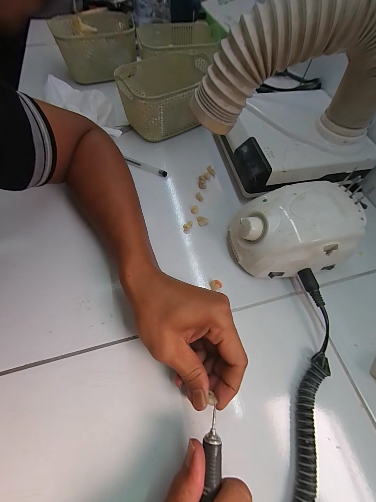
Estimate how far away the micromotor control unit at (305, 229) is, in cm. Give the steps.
Edge pixels: (229, 243), (366, 215)
True size ≈ 18.0 cm
Size in the image = √((366 - 229)² + (243 - 215)²) = 140 px
Focal length ≈ 210 px
Depth = focal length · true size / size in the image = 210 · 18.0 / 140 = 27.0 cm
